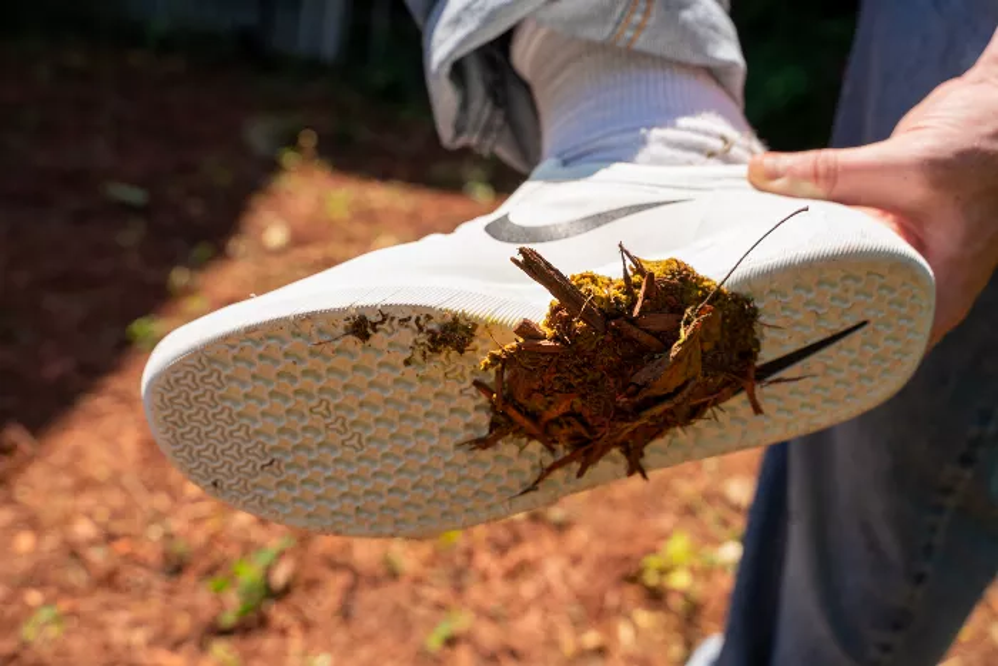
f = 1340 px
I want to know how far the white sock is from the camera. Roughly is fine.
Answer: 52 cm
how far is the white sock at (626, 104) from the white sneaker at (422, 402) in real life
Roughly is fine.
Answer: 15 cm
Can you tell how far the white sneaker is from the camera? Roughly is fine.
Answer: 46 cm
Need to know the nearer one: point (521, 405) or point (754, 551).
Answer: point (521, 405)
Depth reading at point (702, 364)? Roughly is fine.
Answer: 45 cm
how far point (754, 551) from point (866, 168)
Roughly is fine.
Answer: 26 cm
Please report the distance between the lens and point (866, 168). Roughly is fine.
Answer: 47 cm
